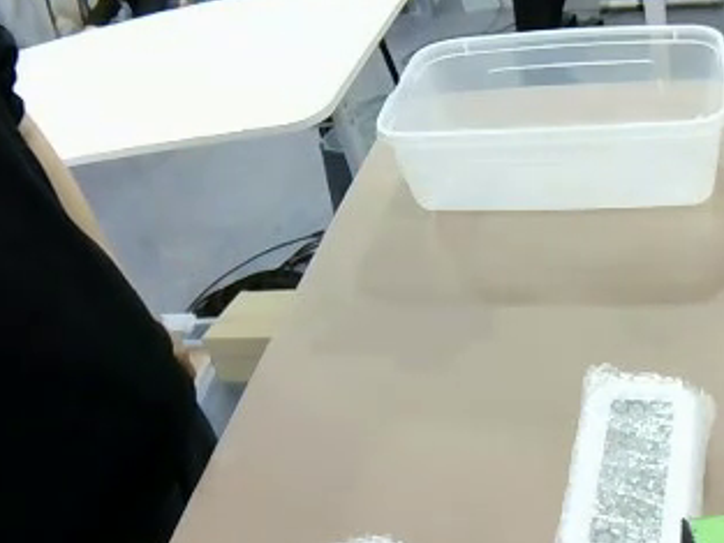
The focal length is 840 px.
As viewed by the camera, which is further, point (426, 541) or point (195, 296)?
point (195, 296)

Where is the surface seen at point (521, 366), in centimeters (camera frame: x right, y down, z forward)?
(12.3, 7.3, 63.9)

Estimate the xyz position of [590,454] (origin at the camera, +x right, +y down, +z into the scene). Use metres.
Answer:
(0.139, 0.111, 0.490)

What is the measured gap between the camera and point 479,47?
886 mm

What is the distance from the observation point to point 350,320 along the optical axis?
73.8 centimetres

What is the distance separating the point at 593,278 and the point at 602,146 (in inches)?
4.53

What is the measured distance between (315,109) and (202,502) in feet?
1.999

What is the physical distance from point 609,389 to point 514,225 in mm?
286

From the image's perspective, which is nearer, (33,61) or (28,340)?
(28,340)

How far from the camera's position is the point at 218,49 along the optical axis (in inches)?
54.29

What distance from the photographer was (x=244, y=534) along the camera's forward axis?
58.1 centimetres

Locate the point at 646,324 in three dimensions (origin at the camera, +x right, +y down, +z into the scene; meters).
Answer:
(0.224, 0.041, 0.637)

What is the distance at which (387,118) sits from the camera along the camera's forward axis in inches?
31.35

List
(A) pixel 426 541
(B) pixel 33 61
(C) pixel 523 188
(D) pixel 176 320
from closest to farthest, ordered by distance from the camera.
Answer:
(A) pixel 426 541 → (C) pixel 523 188 → (B) pixel 33 61 → (D) pixel 176 320

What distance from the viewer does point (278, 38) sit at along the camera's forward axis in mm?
1345

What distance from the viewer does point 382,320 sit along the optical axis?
72.5cm

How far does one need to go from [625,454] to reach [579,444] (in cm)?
3.0

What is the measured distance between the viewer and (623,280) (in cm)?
68.2

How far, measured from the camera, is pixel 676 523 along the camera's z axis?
0.434 m

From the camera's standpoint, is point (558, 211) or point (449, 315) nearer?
point (449, 315)

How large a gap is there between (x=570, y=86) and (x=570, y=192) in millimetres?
184

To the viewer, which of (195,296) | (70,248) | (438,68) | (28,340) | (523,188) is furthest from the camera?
(195,296)

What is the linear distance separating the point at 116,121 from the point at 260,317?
28.77 inches
